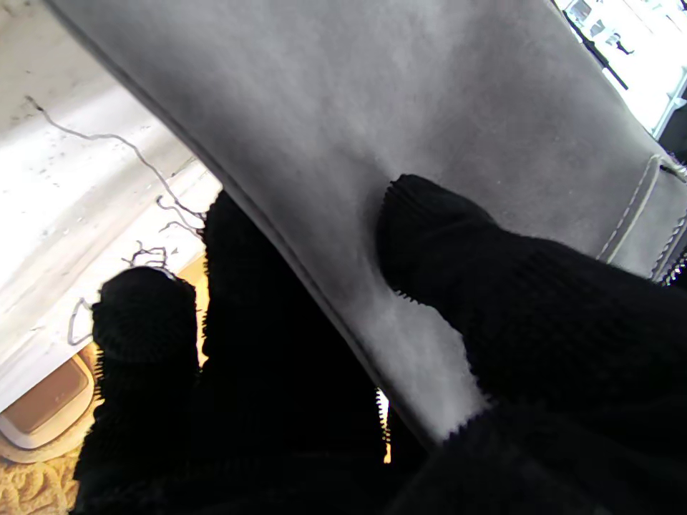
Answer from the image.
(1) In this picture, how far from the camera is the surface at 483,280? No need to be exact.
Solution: approximately 7 centimeters
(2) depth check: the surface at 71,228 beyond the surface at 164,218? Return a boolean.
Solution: false
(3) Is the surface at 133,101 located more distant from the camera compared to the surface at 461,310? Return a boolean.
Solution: true
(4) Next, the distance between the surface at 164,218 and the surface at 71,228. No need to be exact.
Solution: approximately 10 centimeters
